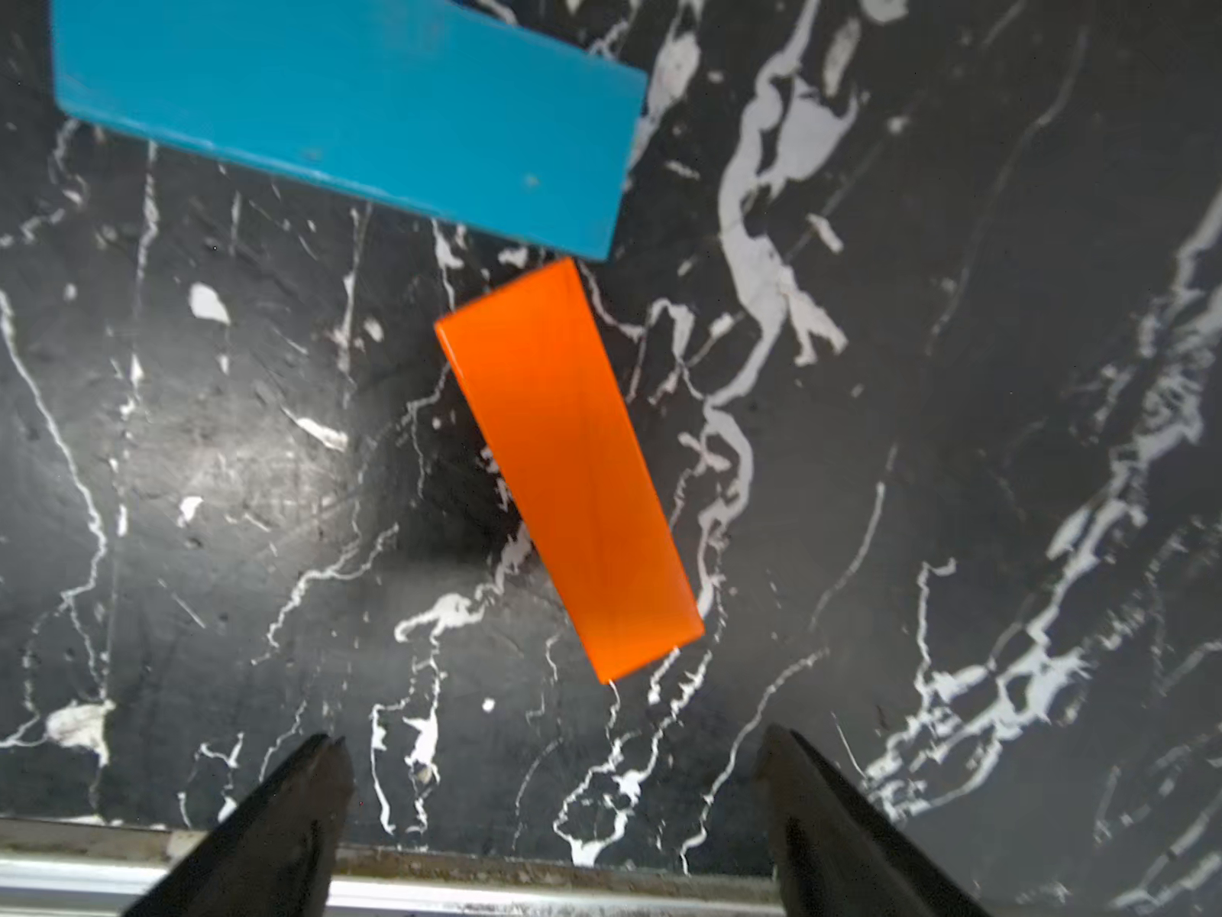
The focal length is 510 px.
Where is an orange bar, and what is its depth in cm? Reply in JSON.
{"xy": [520, 341], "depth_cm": 9.8}
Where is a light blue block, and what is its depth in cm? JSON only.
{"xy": [408, 103], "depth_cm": 8.4}
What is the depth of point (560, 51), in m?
0.085
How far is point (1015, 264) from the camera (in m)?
0.122
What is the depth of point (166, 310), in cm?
10.0
